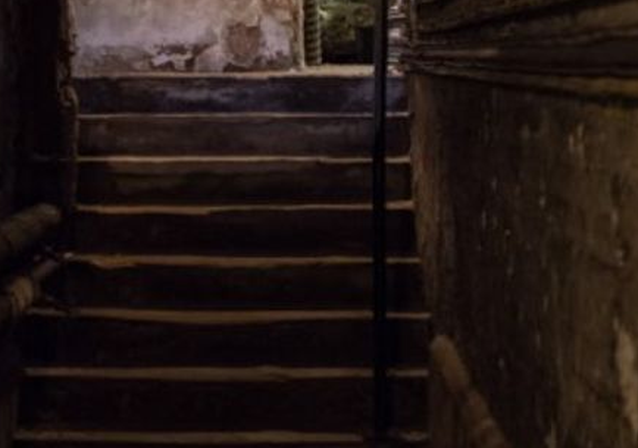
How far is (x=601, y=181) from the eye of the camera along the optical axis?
2545mm

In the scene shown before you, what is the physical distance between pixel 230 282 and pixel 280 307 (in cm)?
28

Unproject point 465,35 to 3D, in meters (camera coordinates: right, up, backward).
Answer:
(0.50, 0.65, -4.31)

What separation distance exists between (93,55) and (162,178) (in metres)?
3.10

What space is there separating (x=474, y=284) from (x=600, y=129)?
2030mm

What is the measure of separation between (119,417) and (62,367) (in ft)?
1.40

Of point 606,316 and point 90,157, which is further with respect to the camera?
point 90,157

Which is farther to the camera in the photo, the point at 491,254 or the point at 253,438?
the point at 253,438

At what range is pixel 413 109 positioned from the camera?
21.9ft

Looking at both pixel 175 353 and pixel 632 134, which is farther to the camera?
pixel 175 353

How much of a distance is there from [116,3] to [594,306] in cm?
763

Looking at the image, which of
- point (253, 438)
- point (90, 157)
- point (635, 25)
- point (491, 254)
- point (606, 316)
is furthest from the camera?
point (90, 157)

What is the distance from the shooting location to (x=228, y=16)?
31.9 feet

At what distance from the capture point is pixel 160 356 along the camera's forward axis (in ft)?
20.4

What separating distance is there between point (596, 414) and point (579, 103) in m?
0.66

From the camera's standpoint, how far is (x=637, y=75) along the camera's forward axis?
7.02 feet

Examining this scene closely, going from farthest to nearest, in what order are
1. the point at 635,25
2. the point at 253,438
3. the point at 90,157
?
1. the point at 90,157
2. the point at 253,438
3. the point at 635,25

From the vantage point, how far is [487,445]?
13.0 ft

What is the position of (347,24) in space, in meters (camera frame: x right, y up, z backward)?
(0.29, 2.04, -12.76)

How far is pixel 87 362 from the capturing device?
20.5 ft

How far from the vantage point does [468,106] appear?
14.5ft

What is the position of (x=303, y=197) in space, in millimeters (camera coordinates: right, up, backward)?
(-84, 145, -6905)

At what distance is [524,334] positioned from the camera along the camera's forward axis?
3.51 m
